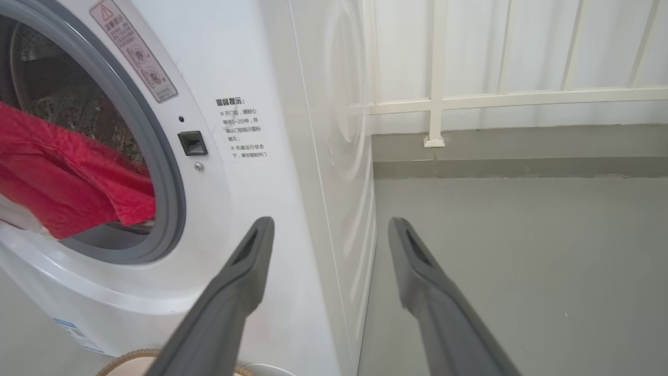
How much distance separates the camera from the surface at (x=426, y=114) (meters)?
1.221
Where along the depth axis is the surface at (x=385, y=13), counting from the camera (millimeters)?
1073
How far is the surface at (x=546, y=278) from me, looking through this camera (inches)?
26.1
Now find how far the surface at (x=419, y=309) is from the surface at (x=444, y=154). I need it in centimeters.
110.8
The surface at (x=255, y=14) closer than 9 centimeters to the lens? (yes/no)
No.
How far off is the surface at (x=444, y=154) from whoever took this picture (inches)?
43.6
